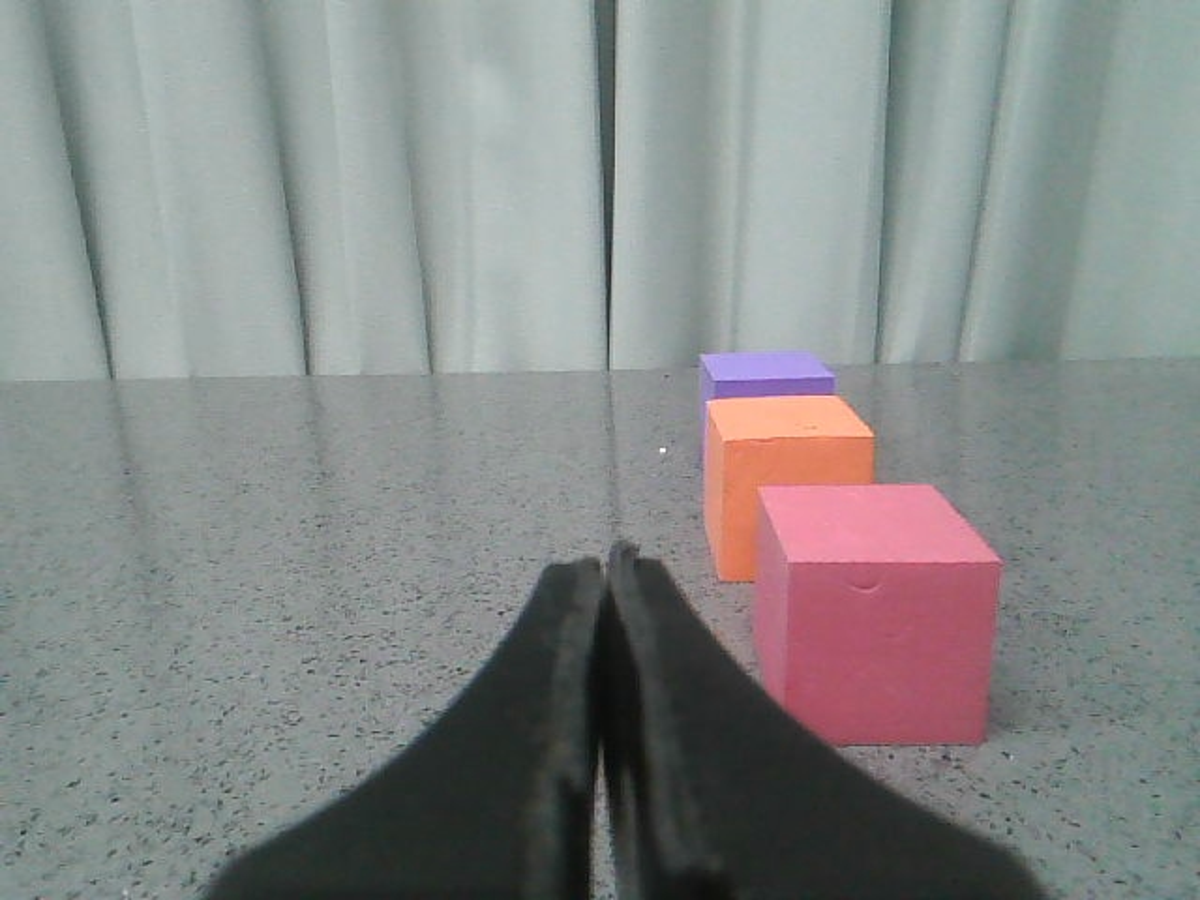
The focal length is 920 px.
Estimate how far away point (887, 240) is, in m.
0.720
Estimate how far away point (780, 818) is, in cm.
6.4
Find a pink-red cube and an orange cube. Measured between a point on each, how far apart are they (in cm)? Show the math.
Pink-red cube: pixel (876, 591), depth ≈ 26.1 cm
Orange cube: pixel (764, 441), depth ≈ 36.3 cm
Offset in the image plane ≈ 4.1 cm
Depth offset = 36.3 − 26.1 = 10.2 cm
Straight-line distance = √(offset in the image plane² + depth offset²) = √(4.1² + 10.2²) = 11.0 cm
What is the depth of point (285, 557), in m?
0.413
